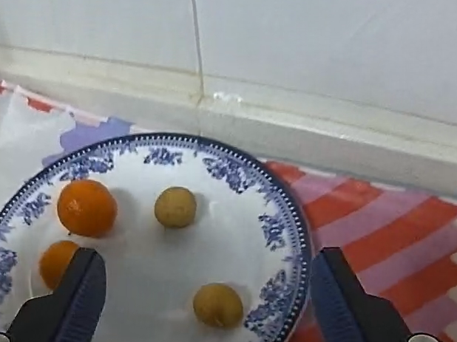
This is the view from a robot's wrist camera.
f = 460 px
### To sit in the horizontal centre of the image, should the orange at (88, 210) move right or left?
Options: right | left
right

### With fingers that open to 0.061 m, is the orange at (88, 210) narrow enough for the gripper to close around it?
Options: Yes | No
Yes

